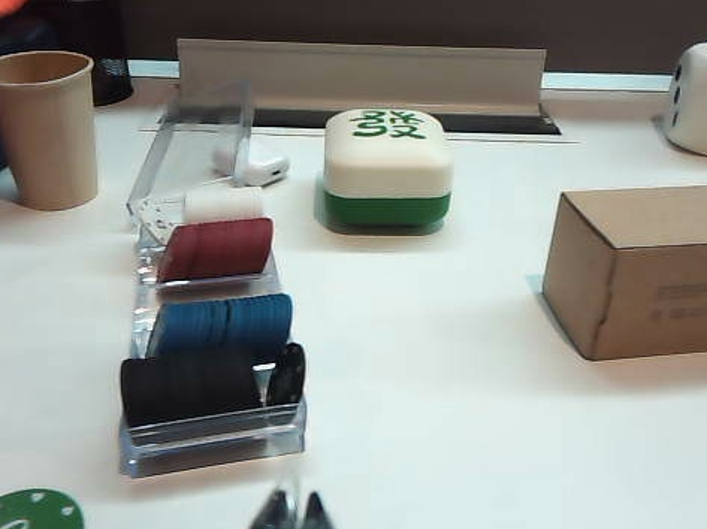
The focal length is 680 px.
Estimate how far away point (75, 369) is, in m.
0.338
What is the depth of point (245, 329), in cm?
31.2
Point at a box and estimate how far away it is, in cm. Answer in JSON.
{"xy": [653, 272], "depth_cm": 33.0}
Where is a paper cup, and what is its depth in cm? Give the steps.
Location: (36, 93)
Edge pixels: (31, 53), (38, 208)
Apparent size = √((38 - 31)² + (208 - 53)²) = 155 px
True size ≈ 10.7 cm
Depth = focal length × true size / apparent size = 680 × 10.7 / 155 = 46.9 cm
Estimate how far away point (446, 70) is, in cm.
68.3
